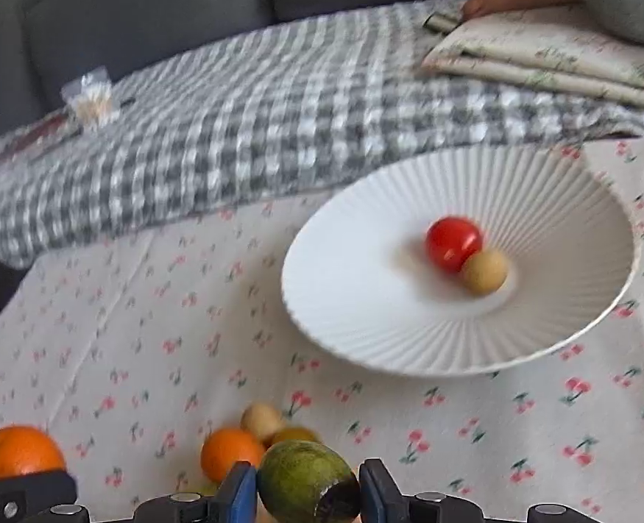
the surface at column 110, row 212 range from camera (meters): 0.568
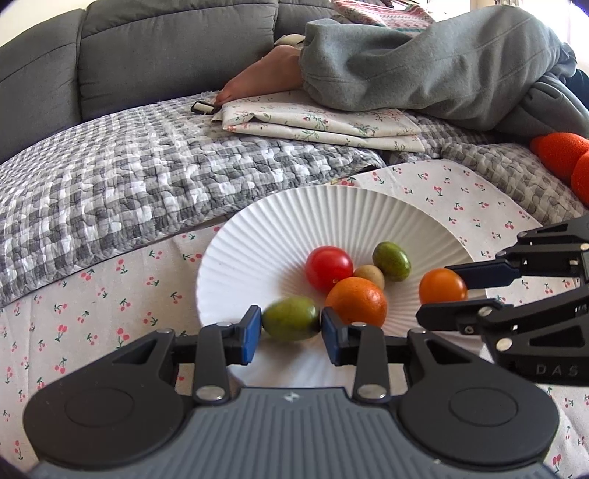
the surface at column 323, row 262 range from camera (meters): 0.204
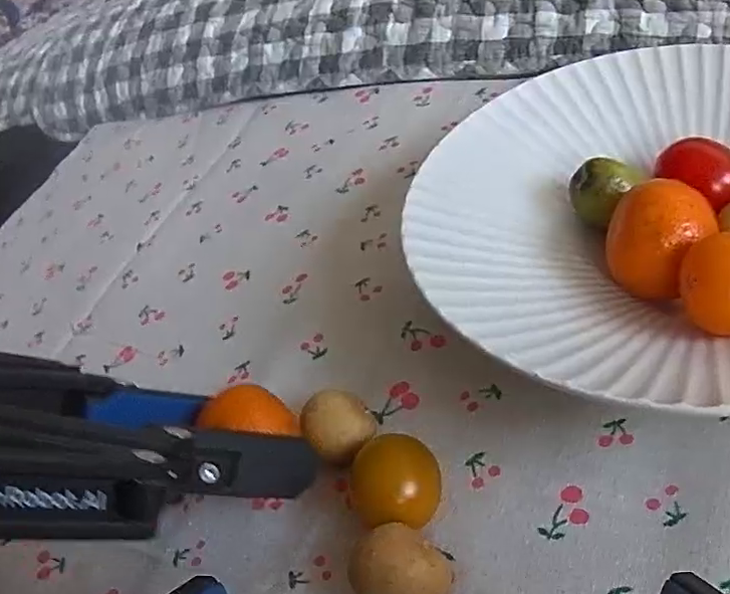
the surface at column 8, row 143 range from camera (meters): 0.688
